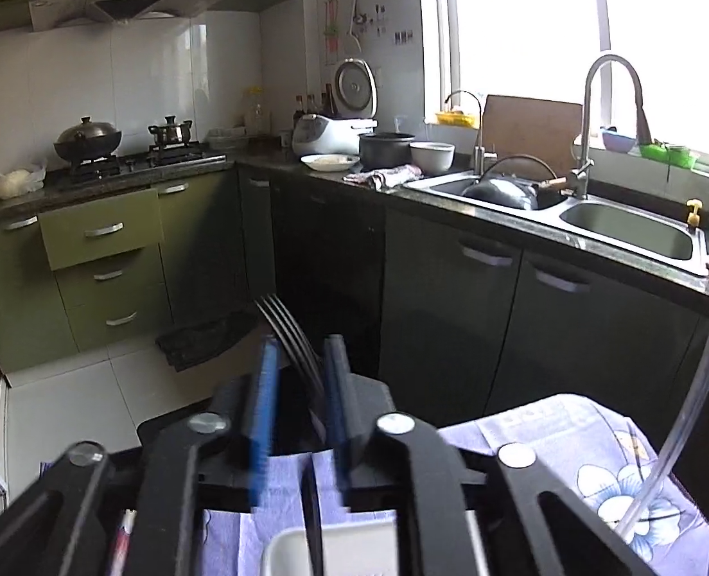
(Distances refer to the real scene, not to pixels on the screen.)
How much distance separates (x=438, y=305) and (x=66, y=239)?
1291 mm

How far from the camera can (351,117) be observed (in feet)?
5.271

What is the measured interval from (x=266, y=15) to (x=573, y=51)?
5.641 ft

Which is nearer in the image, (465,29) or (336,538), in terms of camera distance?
(336,538)

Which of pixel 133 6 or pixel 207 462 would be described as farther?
pixel 133 6

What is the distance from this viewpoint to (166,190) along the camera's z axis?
4.766 ft

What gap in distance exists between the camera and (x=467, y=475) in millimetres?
76

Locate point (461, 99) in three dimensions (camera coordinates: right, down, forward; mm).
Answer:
(473, -772, 1489)

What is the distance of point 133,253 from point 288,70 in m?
1.290

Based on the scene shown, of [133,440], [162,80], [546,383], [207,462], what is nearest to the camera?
[207,462]

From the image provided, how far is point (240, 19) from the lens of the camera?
6.130 feet

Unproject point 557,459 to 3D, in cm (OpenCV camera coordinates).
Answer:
(22.1, 18.4, 35.4)

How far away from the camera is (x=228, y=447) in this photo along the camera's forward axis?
0.254 ft

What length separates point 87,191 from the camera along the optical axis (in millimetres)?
1214

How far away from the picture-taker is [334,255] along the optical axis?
51.41 inches

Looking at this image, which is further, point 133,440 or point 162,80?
point 162,80

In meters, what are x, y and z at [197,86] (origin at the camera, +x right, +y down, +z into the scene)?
(-0.854, -1.123, 1.870)

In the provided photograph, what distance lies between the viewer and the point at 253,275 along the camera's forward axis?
1.848 m

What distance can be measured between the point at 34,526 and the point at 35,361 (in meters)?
1.869

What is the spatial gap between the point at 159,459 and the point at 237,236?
180.1 centimetres

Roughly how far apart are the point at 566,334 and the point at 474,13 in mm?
1333

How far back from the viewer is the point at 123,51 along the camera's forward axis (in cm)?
151.3

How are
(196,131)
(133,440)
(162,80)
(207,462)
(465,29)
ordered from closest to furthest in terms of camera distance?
1. (207,462)
2. (133,440)
3. (465,29)
4. (162,80)
5. (196,131)
